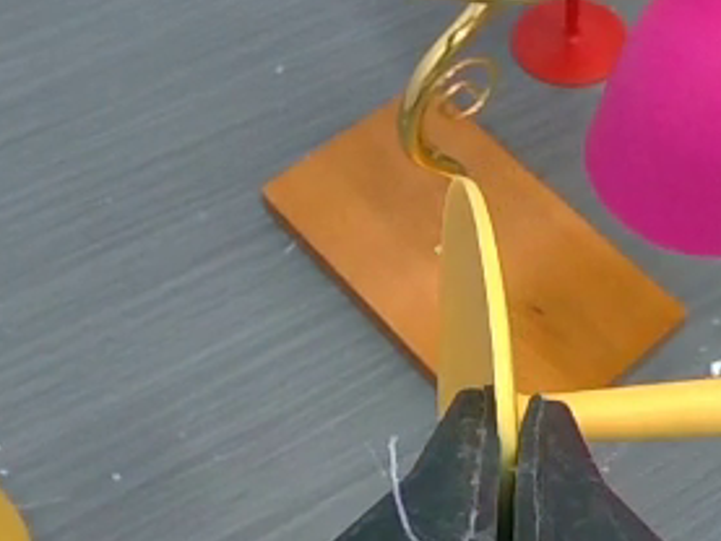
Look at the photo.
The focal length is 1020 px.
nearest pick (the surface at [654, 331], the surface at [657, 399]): The surface at [657, 399]
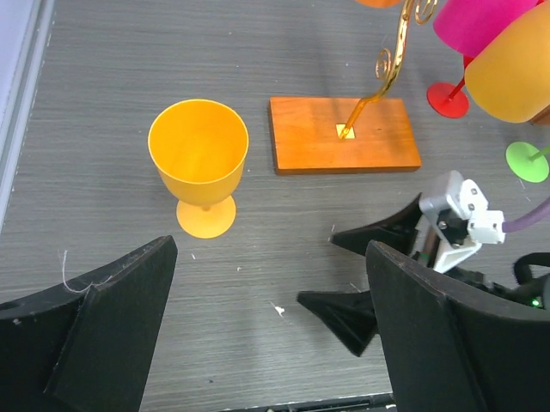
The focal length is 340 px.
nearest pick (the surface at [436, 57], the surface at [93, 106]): The surface at [93, 106]
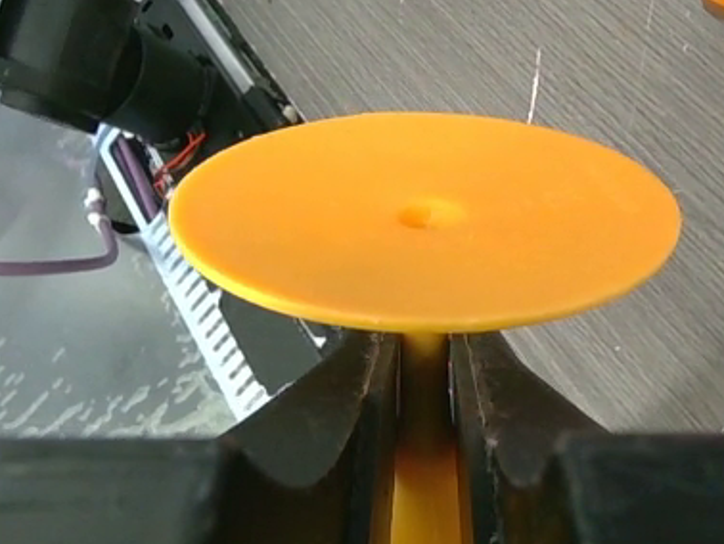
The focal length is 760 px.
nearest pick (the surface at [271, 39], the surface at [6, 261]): The surface at [271, 39]
